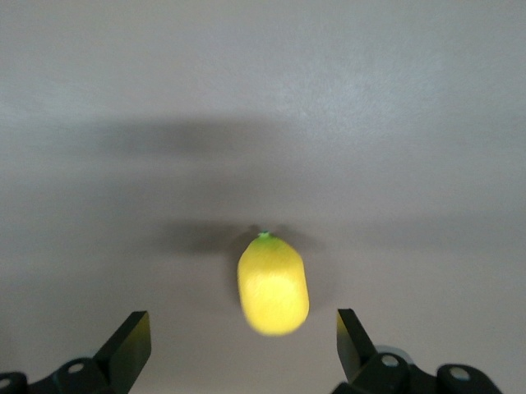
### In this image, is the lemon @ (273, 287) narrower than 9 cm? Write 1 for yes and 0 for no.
1

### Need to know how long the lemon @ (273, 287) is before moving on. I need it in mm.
86 mm

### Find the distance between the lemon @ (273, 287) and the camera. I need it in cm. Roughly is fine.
24 cm

